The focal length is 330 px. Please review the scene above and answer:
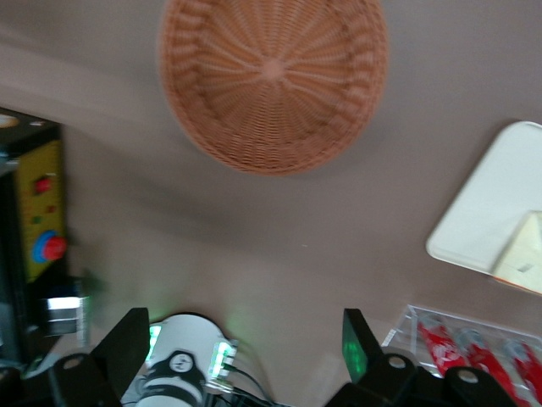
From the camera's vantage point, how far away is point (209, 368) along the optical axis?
0.662 meters

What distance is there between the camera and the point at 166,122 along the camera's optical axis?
51.9 centimetres

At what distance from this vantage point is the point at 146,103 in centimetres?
50.7

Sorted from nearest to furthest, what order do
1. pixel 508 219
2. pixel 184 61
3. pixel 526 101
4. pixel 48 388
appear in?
pixel 48 388
pixel 184 61
pixel 526 101
pixel 508 219

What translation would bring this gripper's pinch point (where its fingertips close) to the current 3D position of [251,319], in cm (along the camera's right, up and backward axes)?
(-3.5, -19.0, -55.3)

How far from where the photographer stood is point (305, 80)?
1.531 feet

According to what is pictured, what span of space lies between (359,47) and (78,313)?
0.694 meters

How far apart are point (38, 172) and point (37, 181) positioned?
1.3 cm

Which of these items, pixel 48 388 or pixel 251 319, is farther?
pixel 251 319

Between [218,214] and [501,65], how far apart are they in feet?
1.600

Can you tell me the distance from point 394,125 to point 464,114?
0.103 m

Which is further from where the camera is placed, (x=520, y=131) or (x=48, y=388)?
(x=520, y=131)

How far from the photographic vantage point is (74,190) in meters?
0.584

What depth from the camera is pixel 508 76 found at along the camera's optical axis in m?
0.464

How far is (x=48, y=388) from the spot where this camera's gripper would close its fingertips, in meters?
0.086

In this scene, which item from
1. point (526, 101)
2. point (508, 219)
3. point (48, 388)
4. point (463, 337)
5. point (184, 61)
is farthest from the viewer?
point (463, 337)

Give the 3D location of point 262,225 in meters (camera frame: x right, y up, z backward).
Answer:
(-0.020, -0.031, -0.601)

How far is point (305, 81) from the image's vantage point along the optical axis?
0.468 metres

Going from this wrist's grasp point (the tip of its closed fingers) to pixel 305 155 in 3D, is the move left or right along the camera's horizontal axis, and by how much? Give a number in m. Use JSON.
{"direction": "right", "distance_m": 0.060}

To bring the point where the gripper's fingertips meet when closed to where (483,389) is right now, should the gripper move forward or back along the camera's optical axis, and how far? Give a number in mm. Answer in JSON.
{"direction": "back", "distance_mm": 73}

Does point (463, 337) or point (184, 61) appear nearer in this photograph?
point (184, 61)

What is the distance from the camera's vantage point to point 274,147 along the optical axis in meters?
0.511

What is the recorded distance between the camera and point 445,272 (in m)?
0.632

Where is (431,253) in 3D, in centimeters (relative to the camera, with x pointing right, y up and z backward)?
(29.3, -8.3, -60.6)

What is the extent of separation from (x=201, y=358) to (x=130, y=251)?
0.253 meters

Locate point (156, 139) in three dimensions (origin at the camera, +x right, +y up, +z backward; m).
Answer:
(-0.190, 0.111, -0.533)

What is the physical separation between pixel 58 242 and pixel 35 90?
0.819 ft
